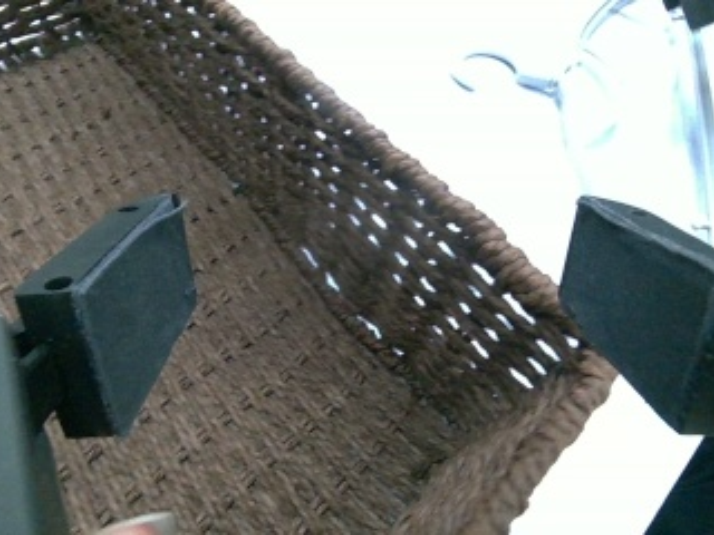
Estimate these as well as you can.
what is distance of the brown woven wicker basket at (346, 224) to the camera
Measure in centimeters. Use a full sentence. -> Measured from the camera, the brown woven wicker basket at (346, 224) is 20.7 cm away.
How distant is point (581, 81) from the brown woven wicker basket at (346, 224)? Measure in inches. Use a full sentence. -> The distance of the brown woven wicker basket at (346, 224) from point (581, 81) is about 11.5 in.
